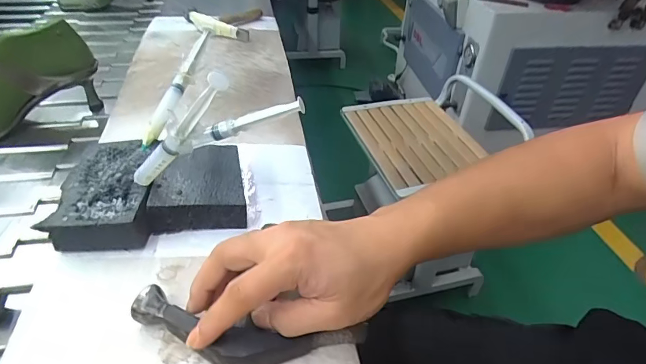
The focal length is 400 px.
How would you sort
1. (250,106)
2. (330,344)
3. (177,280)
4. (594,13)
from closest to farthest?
(330,344) < (177,280) < (250,106) < (594,13)

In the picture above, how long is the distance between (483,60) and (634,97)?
65.7 cm

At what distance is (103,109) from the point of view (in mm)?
654

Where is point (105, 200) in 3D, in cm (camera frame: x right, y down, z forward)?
(-19.9, 1.7, 37.0)

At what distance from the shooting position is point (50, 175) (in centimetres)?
52.1

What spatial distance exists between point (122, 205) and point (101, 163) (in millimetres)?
73

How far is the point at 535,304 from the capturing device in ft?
4.41

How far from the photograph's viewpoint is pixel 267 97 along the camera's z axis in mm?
600

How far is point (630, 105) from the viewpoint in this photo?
1.49m

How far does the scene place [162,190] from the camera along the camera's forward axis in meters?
0.38

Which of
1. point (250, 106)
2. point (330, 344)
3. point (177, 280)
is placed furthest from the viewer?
point (250, 106)

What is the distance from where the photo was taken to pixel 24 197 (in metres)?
0.49

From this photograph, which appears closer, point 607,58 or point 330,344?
point 330,344

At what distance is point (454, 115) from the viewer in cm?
144.6

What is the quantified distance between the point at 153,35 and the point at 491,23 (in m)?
0.98

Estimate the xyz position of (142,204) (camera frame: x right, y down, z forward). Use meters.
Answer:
(-0.162, 0.020, 0.362)

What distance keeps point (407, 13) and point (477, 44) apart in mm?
639

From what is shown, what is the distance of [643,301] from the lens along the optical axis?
1283 millimetres

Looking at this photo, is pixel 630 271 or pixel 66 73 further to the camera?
pixel 630 271

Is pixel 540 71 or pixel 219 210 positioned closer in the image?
pixel 219 210

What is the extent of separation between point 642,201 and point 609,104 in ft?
4.59

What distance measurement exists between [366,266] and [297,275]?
50 millimetres

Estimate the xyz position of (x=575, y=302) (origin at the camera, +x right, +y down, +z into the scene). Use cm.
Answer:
(82.7, 39.4, 132.5)
